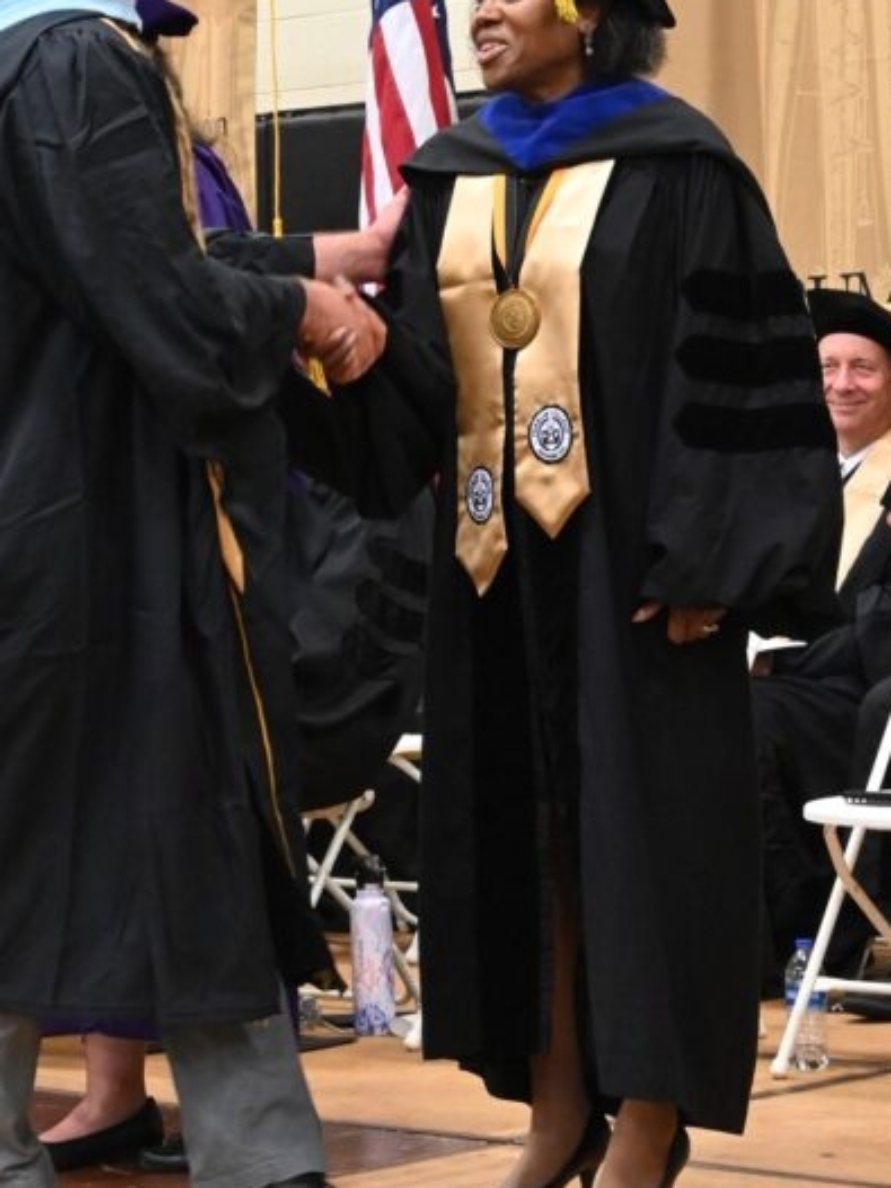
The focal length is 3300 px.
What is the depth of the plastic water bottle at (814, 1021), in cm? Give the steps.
Edge pixels: (802, 940), (810, 1072)
True size: about 24.2 cm
Size in pixels = sqrt((810 - 802)^2 + (1072 - 940)^2) = 132 px
Distance from the camera = focal length * true size / size in pixels = 3300 * 24.2 / 132 = 605.0 cm
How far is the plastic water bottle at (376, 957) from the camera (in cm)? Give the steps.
Edge pixels: (368, 879), (376, 1036)
True size: about 30.1 cm
Size in pixels = sqrt((376 - 368)^2 + (1036 - 879)^2) = 157 px
Distance from the camera = focal length * true size / size in pixels = 3300 * 30.1 / 157 = 632.7 cm
